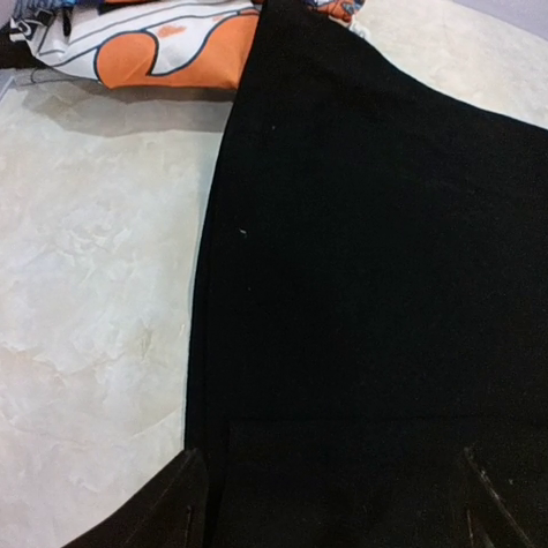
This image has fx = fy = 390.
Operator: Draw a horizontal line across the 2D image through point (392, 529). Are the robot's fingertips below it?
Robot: no
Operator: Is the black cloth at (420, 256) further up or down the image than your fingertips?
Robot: up
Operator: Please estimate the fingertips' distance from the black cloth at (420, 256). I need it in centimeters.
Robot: approx 17.7 cm
